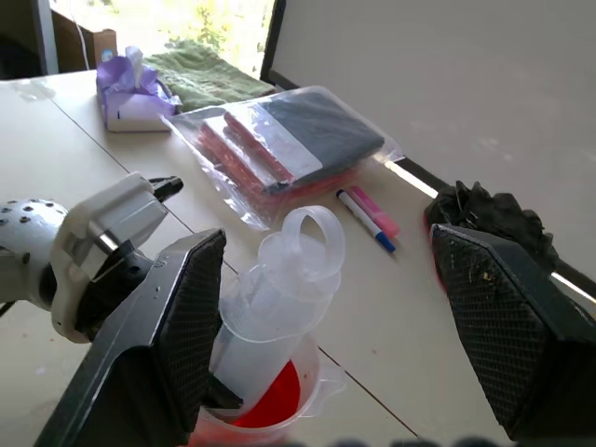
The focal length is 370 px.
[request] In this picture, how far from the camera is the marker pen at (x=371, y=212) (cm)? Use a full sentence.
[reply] In camera coordinates, the marker pen at (x=371, y=212) has a depth of 53.3cm.
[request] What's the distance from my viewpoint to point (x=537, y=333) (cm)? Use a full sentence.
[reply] From the viewpoint of this photo, point (x=537, y=333) is 6.0cm away.
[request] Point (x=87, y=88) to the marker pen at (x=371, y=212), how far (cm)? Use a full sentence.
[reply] The Euclidean distance from point (x=87, y=88) to the marker pen at (x=371, y=212) measures 48.9cm.
